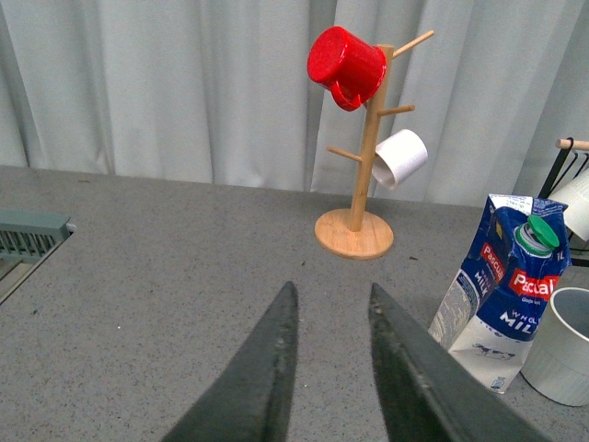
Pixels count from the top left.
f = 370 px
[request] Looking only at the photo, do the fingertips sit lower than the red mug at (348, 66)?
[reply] yes
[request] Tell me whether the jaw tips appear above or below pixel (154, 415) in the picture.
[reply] above
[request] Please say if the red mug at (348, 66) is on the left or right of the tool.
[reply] right
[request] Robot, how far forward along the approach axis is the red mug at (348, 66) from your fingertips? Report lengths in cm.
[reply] 36.8 cm
